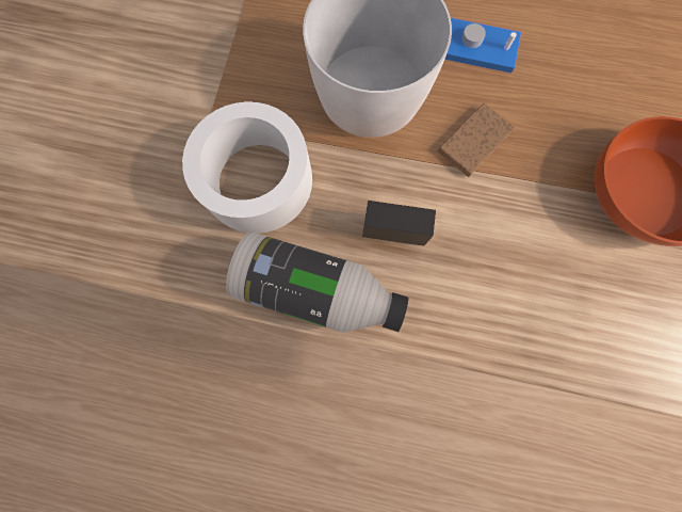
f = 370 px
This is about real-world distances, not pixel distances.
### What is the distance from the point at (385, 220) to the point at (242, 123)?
~15.4 cm

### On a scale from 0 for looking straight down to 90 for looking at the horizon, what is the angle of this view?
~12°

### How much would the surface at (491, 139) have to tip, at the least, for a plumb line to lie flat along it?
~90°

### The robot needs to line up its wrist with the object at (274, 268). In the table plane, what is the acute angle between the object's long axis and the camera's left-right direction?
~17°

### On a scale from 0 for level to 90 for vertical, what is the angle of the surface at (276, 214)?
~89°

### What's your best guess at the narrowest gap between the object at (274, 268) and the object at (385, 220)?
~3.2 cm

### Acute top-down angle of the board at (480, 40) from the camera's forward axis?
~72°

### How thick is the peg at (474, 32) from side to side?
~2.1 cm

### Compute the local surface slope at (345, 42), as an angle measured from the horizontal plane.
~80°

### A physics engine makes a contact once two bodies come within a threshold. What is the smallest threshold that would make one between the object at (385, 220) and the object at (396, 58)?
~7.3 cm

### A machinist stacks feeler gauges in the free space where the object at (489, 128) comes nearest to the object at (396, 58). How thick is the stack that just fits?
~3.9 cm

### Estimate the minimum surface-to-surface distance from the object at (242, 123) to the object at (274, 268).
~0.8 cm

